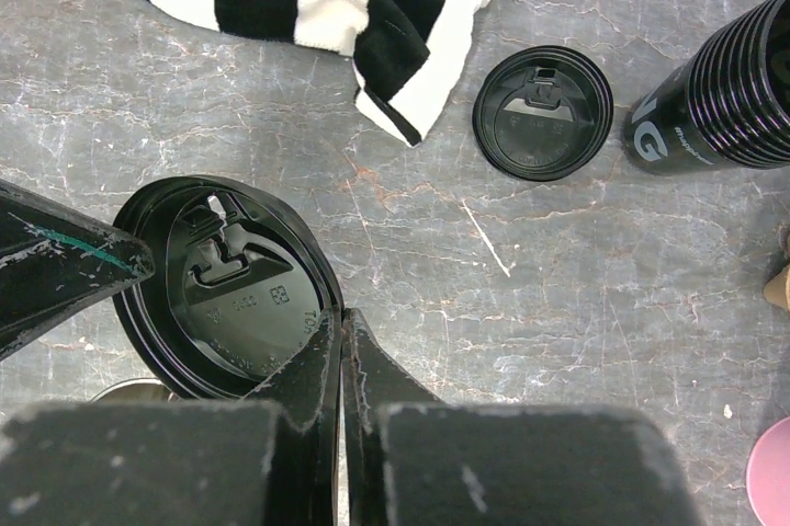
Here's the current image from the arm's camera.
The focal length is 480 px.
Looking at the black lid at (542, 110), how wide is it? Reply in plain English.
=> I'd say 92 millimeters.
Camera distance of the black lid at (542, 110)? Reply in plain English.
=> About 338 millimeters.
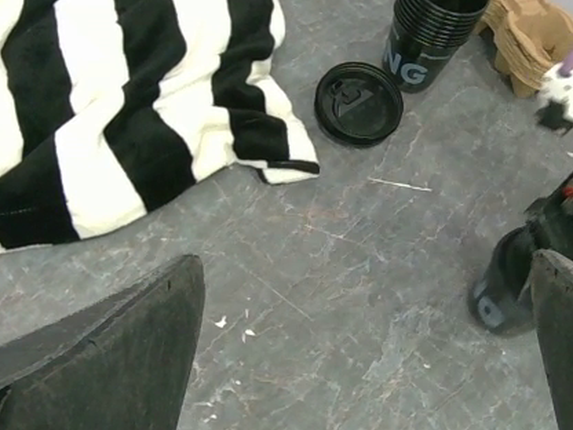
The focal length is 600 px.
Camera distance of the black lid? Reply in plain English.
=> About 637 millimeters.
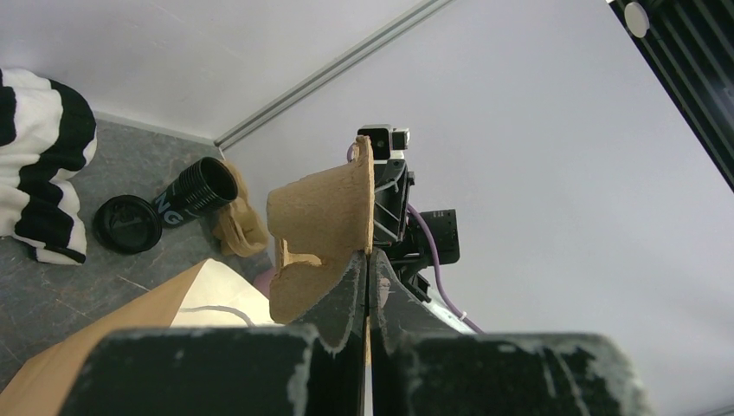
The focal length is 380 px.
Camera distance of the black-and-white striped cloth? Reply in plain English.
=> About 487 millimeters.
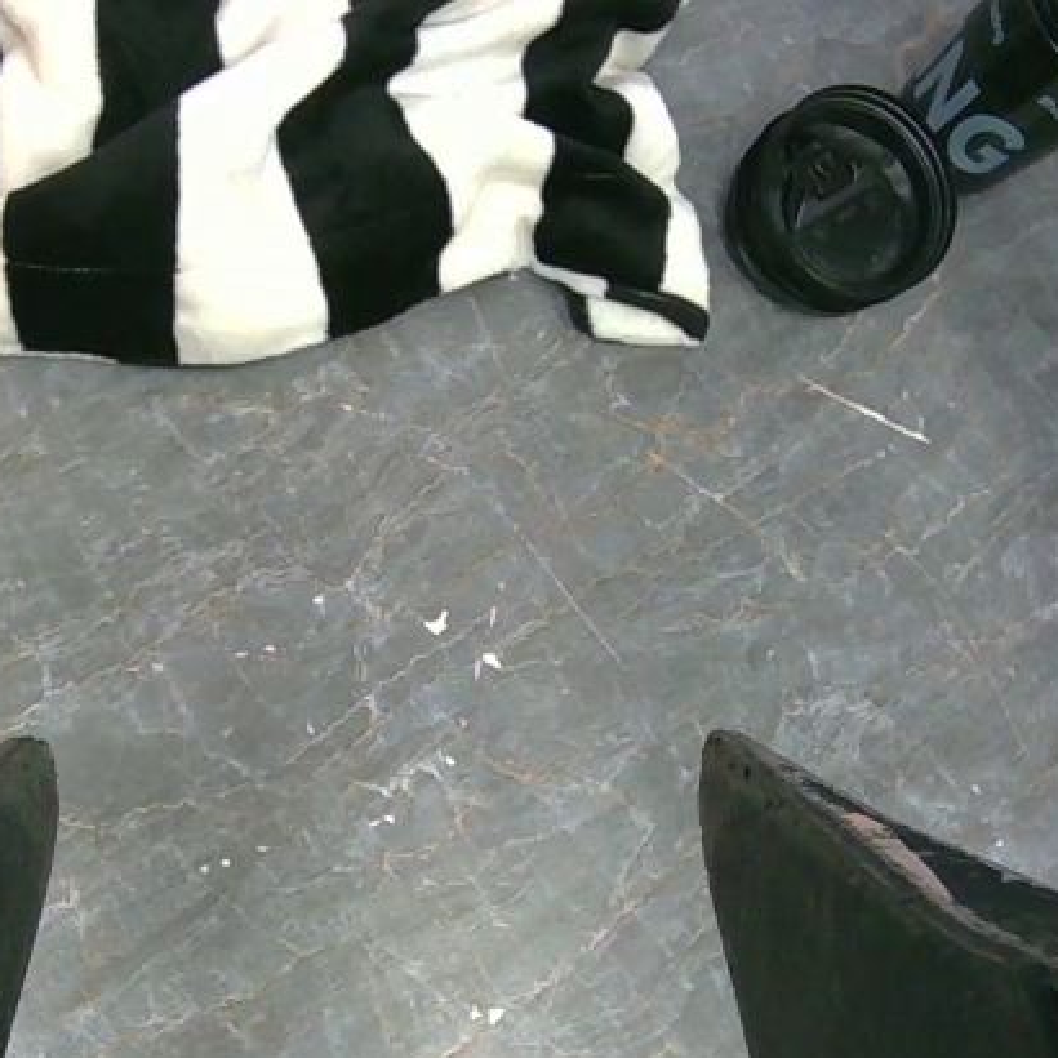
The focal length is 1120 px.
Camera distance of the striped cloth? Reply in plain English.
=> About 373 millimeters.
